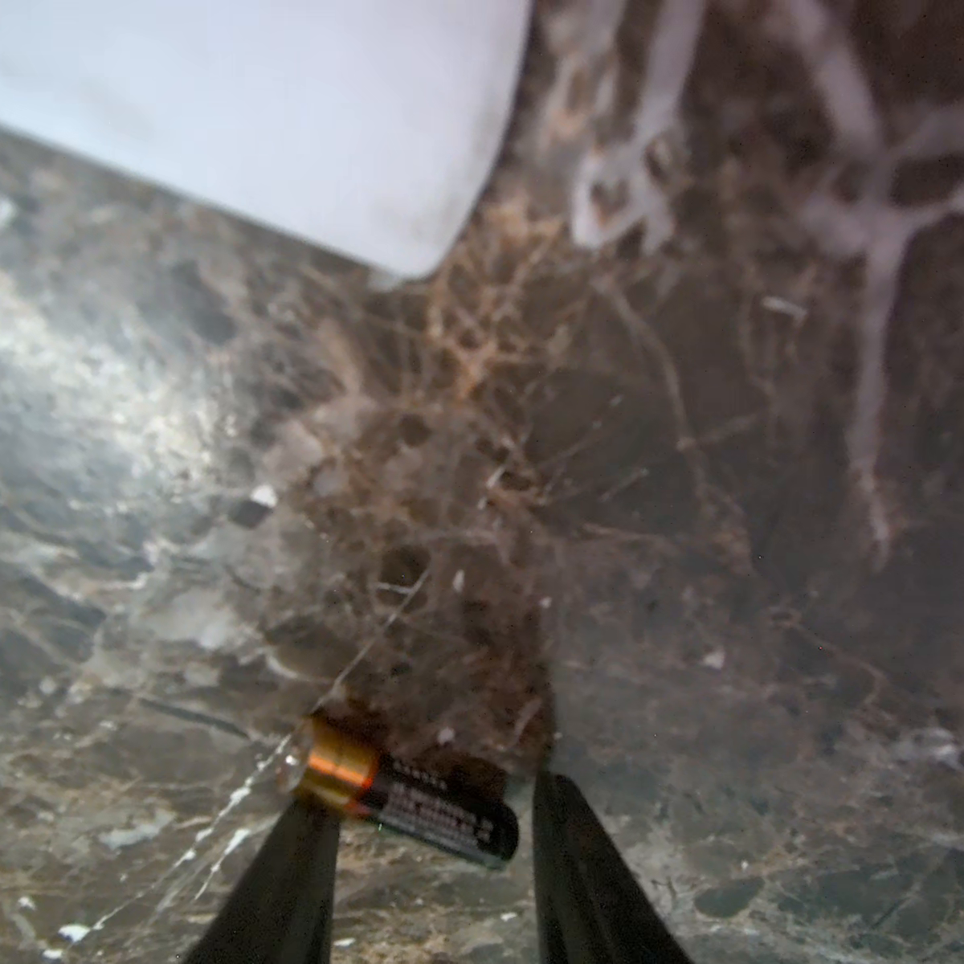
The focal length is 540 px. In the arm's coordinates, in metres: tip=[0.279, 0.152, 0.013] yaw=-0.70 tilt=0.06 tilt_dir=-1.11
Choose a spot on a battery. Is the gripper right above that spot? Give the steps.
Battery: at (334, 768)
Spot straight below the gripper: (426, 809)
Gap right in the picture ≈ -0.014 m
Gap up in the picture ≈ 0.017 m
Picture right, in the arm's axes = (cos(yaw), sin(yaw)) = (cos(-0.70), sin(-0.70)) = (0.765, -0.644)
Picture up, in the arm's axes = (-sin(yaw), cos(yaw)) = (0.644, 0.765)
Move = gap right × picture right + gap up × picture up = -0.014 × (0.765, -0.644) + 0.017 × (0.644, 0.765) = (0.000, 0.022) m
New position = tip + move = (0.279, 0.152) + (0.000, 0.022) = (0.279, 0.174) m
Distance to move = √(0.000² + 0.022²) = 0.022 m
Lined up (within 0.02 m)? 0.022 ≥ 0.02, so no
